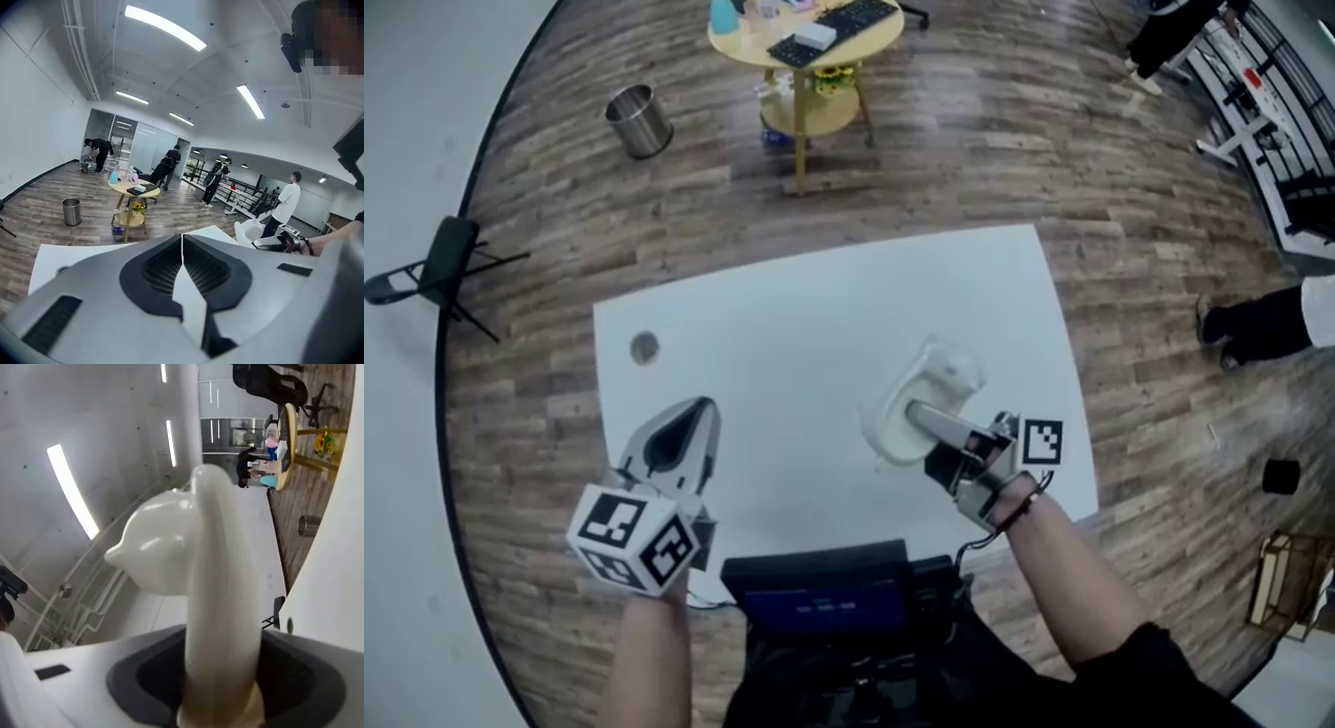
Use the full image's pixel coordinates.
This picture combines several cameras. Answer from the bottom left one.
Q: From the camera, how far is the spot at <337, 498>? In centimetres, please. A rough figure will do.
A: 21 centimetres from the camera.
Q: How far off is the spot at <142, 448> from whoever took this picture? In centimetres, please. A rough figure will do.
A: It's roughly 411 centimetres from the lens.
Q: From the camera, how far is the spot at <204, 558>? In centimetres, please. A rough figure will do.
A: 7 centimetres or so.
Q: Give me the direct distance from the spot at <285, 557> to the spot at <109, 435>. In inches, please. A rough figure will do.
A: Straight line: 178 inches.
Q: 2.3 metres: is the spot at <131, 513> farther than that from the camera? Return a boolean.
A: true
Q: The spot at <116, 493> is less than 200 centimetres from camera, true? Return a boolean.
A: false
